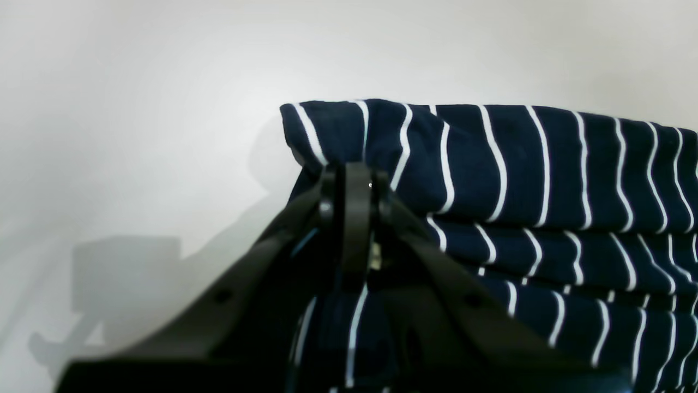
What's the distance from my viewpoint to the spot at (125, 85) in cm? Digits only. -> 15.8
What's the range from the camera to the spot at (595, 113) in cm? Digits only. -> 18.0
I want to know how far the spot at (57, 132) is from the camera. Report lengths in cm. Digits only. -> 15.3
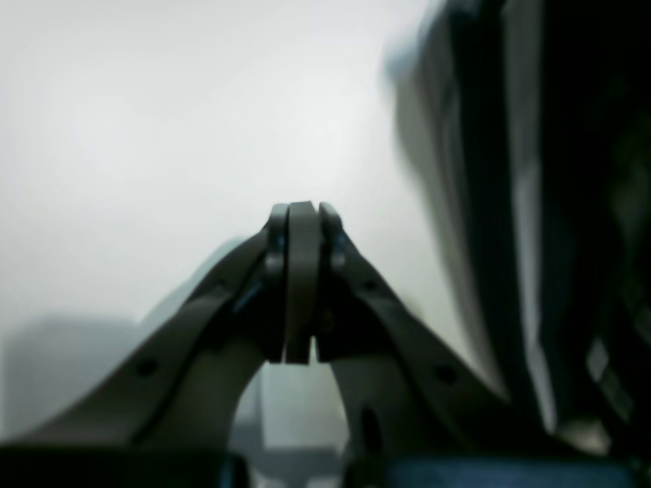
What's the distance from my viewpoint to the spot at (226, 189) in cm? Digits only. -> 13.2
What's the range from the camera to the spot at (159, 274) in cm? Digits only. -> 12.8
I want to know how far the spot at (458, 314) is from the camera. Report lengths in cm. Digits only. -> 15.2
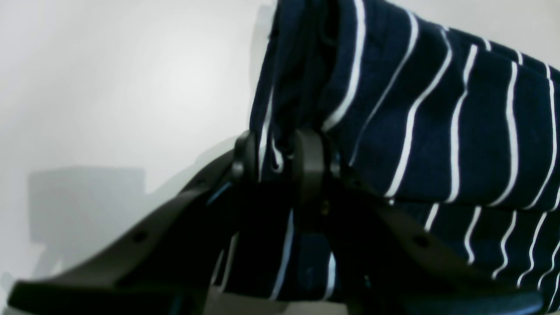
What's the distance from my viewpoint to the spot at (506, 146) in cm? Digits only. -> 15.3
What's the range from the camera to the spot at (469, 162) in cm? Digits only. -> 14.9
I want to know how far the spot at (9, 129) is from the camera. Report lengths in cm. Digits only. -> 10.1
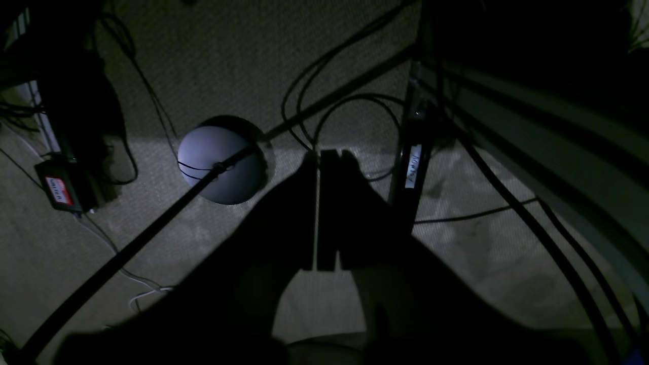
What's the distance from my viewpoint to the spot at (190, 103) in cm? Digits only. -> 84.6
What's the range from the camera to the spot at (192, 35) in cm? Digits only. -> 75.1
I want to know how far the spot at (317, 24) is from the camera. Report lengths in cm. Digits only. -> 70.9
